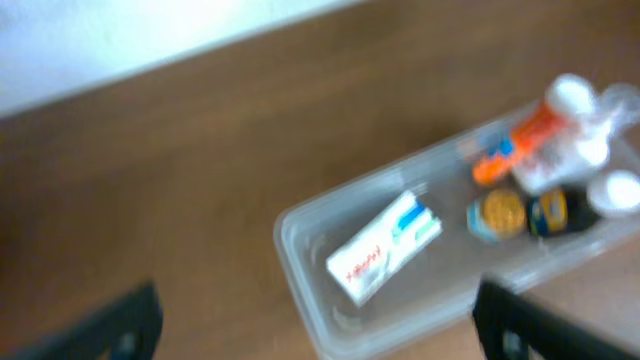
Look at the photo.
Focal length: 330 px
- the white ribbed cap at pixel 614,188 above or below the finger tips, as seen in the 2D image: above
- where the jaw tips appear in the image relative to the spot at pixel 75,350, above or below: above
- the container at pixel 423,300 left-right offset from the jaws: 11.0 cm to the right
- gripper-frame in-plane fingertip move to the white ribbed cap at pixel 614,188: 25.1 cm to the right, 5.4 cm down
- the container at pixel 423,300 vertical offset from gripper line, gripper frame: 19.5 cm down
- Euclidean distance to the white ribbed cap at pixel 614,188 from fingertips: 31.0 cm
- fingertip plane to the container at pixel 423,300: 18.4 cm
